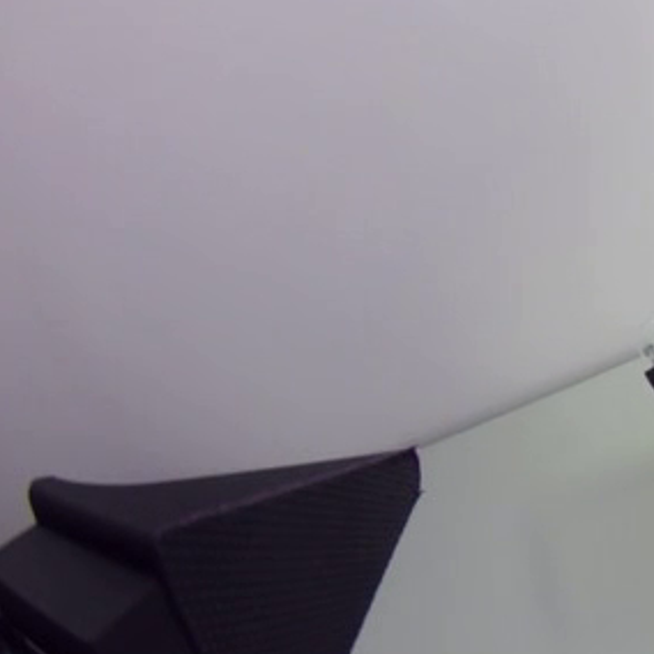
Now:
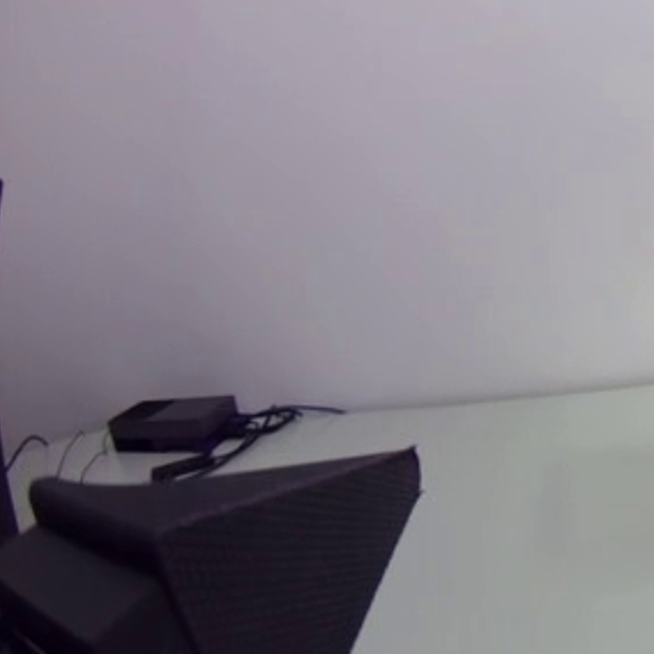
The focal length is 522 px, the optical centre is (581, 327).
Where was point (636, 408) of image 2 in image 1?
[595, 414]
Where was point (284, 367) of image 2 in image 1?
[232, 468]
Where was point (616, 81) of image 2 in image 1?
[477, 58]
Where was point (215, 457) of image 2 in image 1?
hidden
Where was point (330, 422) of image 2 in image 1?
hidden
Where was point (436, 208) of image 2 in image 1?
[319, 264]
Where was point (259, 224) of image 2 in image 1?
[149, 340]
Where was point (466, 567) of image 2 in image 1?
out of view
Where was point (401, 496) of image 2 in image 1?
on the gripper
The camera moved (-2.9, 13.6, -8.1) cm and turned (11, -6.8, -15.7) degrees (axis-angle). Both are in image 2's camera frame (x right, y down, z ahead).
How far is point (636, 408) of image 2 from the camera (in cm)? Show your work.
Same point in image 1: (595, 414)
Lens distortion: small
Corrected for the turn = (595, 414) rotated by (-11, 6.8, 15.7) degrees = (619, 531)
Disparity in y = 531 - 408 = 123 px
Pixels from centre = 531 - 327 = 204 px
Depth = (focal length * move down - pixels from centre * move ahead) / disparity = (522 * 13.6 - 204 * (-8.1)) / 123 = (7099.2 - (-1652.4)) / 123 = 8751.6 / 123 = 71.2 cm
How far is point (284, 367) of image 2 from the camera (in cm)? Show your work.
Same point in image 1: (232, 468)
Lens distortion: too large to triangulate
Estimated depth: about 76.6 cm
